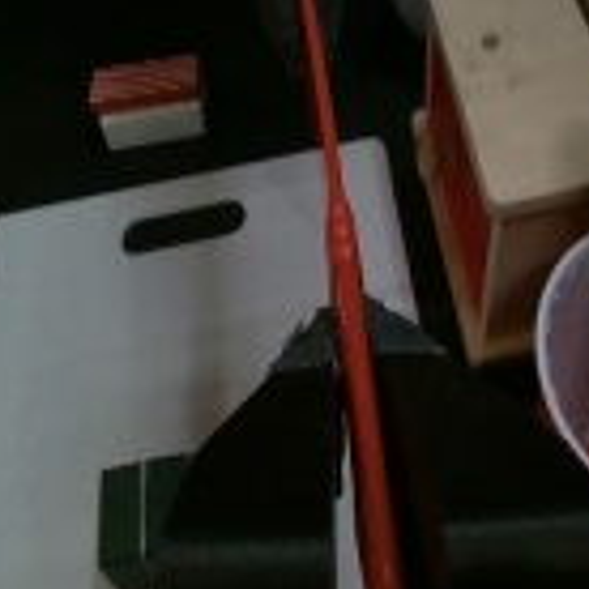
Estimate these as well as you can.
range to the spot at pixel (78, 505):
13.6 inches
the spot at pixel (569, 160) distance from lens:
10.4 inches
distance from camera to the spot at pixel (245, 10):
19.2 inches
